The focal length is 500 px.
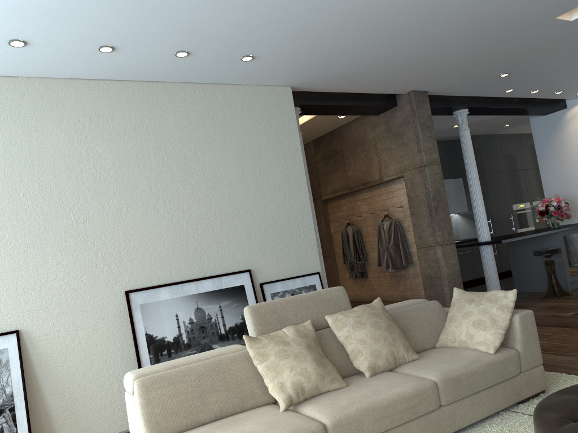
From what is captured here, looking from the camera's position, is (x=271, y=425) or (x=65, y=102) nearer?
(x=271, y=425)

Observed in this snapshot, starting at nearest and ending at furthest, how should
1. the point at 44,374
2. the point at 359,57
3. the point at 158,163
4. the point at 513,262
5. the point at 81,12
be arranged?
the point at 81,12 < the point at 44,374 < the point at 158,163 < the point at 359,57 < the point at 513,262

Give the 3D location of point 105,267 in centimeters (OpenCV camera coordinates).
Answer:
(-153, 43, 419)

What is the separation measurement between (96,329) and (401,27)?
3.60 metres

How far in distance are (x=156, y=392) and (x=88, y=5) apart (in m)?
2.41

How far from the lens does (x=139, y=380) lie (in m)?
2.74

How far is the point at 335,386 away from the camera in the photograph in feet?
9.69

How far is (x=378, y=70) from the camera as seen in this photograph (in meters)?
5.34

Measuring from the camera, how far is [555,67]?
6.32 m

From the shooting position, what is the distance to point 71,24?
11.1 feet

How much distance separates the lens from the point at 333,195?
795cm

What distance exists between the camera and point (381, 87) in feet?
19.5

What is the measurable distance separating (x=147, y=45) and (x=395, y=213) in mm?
4194

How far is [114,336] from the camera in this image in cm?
415

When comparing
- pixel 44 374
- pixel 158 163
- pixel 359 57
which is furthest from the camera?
pixel 359 57

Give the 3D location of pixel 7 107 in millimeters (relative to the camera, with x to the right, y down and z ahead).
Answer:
(-2245, -871, 3994)

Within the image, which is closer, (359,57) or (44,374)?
(44,374)

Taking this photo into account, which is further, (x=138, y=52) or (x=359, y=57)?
(x=359, y=57)

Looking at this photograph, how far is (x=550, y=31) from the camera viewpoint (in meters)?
4.99

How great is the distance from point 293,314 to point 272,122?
2.51 m

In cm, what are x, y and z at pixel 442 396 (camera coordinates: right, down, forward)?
(90, 105, 292)

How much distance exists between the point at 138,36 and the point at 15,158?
4.57ft

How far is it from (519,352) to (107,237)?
328 centimetres
